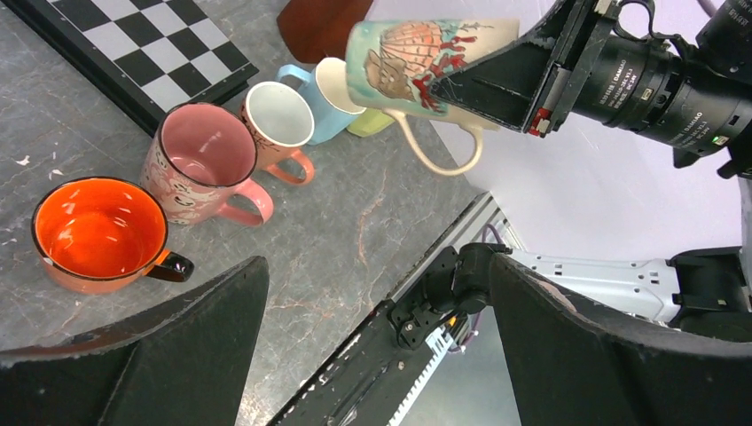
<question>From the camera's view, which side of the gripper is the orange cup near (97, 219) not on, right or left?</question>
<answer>Right</answer>
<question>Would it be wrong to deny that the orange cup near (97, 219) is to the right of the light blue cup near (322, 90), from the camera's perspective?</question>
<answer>No</answer>
